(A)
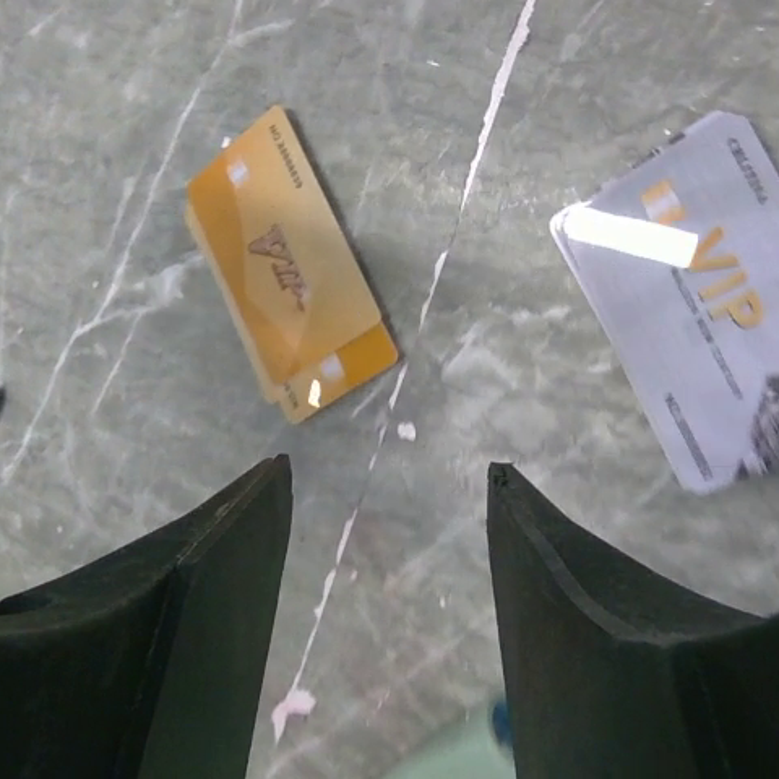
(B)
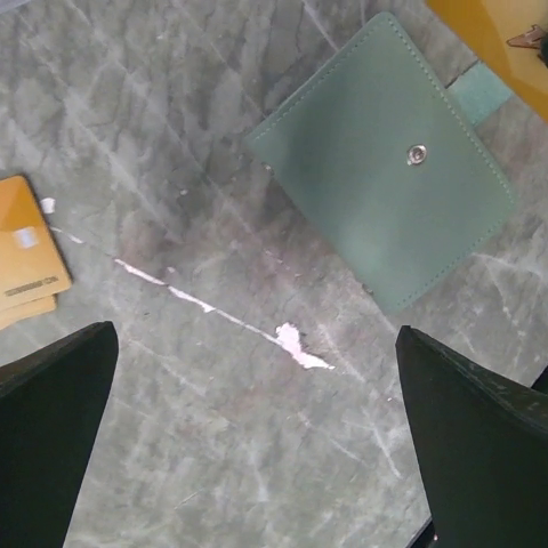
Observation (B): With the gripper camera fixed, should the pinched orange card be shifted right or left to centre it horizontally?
left
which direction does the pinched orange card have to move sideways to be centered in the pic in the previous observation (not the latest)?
right
